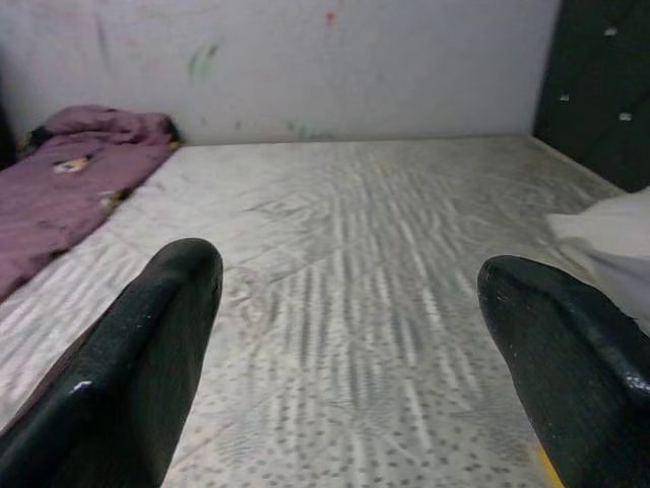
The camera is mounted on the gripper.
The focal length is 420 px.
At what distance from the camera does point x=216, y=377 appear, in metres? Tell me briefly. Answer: Somewhere near 0.558 meters.
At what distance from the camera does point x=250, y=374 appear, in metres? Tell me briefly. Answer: Somewhere near 0.561 meters.
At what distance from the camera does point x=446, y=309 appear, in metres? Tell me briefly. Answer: Somewhere near 0.665 meters.
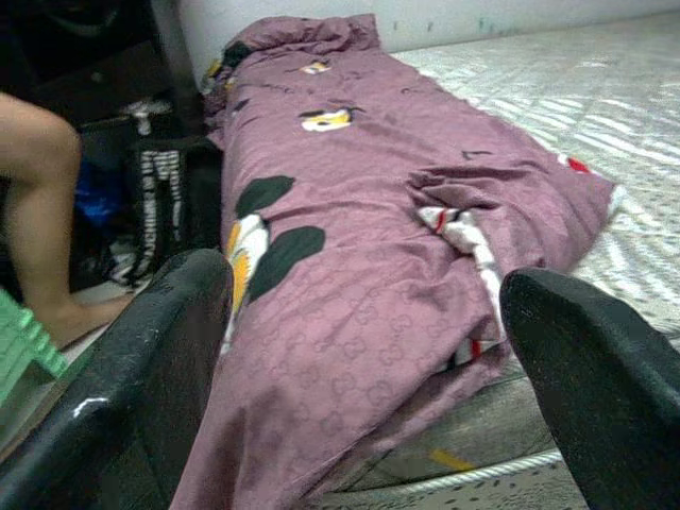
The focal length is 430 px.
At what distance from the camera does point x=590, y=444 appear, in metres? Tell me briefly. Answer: Somewhere near 0.072 meters.
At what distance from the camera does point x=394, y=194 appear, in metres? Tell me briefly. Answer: Somewhere near 0.496 meters.
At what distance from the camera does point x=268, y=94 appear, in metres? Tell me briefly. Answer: Somewhere near 1.004 meters.
